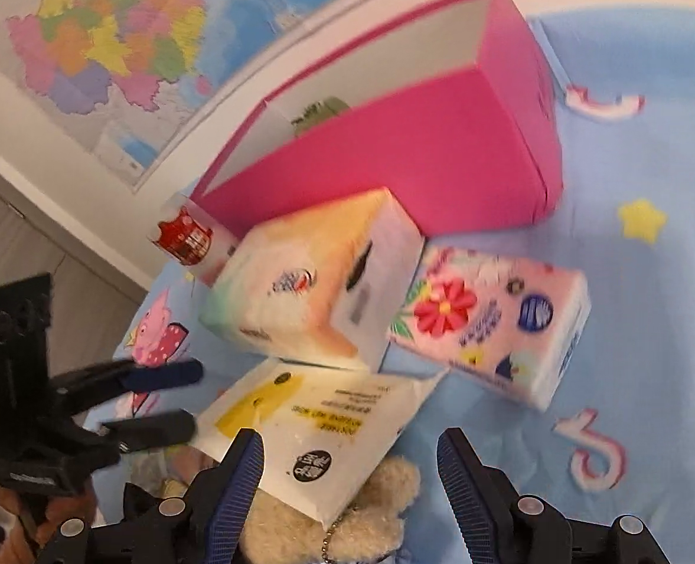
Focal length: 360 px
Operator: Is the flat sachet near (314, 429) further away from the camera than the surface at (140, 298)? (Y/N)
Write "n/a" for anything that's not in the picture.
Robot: N
